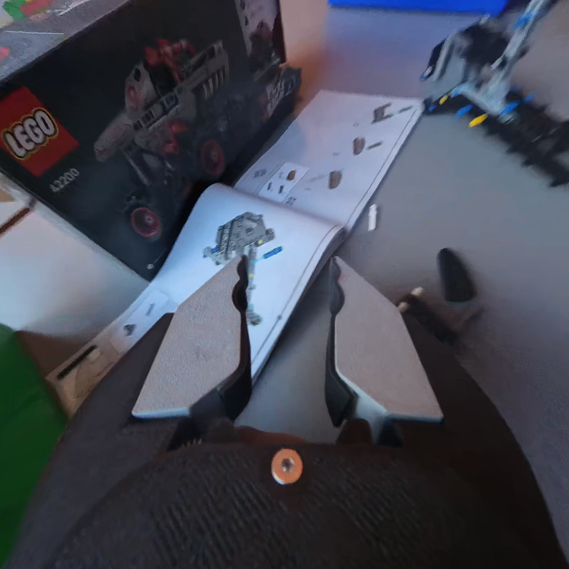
Find the distance between the open instruction booklet @ [281, 207] and the green bin @ [10, 410]. Give it in cm. Leave out the unit.
Answer: 21.1
The open instruction booklet @ [281, 207] and the spot at [191, 429]: which of them is farther from the lens?
Answer: open instruction booklet @ [281, 207]
what depth is the green bin @ [10, 410] at
Give it in cm. Leave out the unit.
Answer: 15.3
